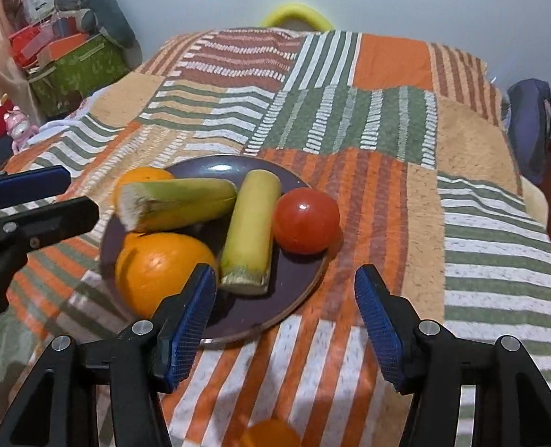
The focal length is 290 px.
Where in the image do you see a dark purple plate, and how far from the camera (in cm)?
[292, 289], 19.8 cm

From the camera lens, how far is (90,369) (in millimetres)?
63

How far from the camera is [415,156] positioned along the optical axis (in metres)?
0.278

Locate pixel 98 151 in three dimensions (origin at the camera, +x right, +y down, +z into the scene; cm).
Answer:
(-24.8, -9.5, 34.5)

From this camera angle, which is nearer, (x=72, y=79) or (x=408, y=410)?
(x=408, y=410)

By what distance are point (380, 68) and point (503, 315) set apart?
0.350 metres

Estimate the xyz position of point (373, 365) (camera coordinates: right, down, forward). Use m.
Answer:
(0.062, 0.094, 0.167)

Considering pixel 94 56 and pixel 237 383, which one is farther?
pixel 94 56

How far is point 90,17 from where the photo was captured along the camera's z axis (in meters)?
0.984

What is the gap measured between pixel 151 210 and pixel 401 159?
0.789 ft

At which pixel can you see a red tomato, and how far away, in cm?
[307,220], 19.6 cm

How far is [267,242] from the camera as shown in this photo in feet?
0.684

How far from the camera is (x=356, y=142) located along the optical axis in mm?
286

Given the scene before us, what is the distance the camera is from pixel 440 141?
0.282 meters

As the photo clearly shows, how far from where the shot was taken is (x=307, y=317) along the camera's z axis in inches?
7.28

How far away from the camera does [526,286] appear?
169 millimetres

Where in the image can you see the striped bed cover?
(481,217)

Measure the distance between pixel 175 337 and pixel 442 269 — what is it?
0.652 ft

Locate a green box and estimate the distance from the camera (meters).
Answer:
(75, 71), 1.041 meters

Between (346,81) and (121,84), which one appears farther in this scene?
(121,84)

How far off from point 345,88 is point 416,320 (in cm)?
34.1
